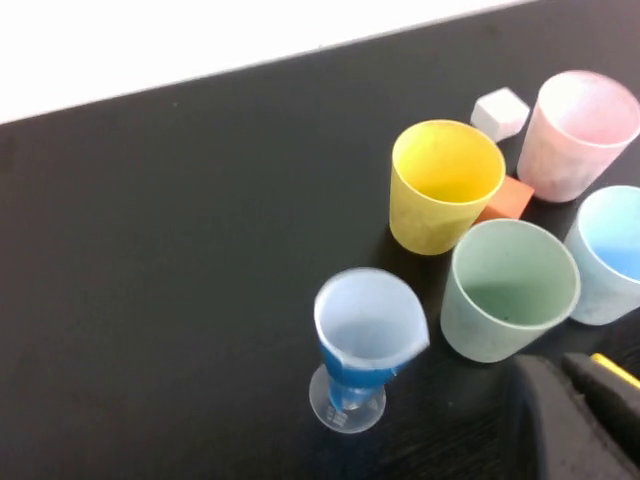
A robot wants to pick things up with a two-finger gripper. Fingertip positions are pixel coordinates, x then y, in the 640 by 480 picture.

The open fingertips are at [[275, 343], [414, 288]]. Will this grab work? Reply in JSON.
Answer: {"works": true}

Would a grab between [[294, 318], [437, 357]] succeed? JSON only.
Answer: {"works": true}

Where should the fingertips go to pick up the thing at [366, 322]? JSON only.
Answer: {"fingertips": [[292, 321], [437, 365]]}

